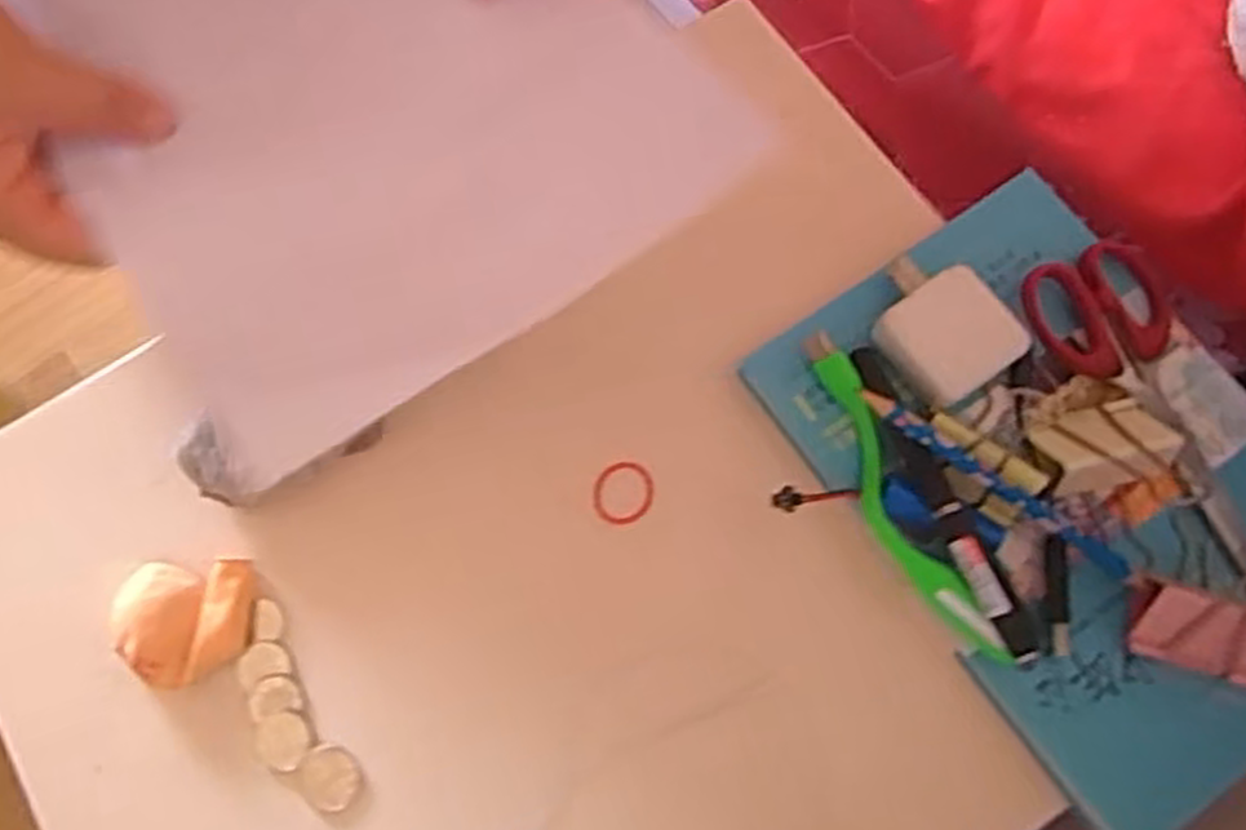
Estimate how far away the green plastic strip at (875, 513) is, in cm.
41.7
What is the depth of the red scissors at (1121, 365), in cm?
43.6
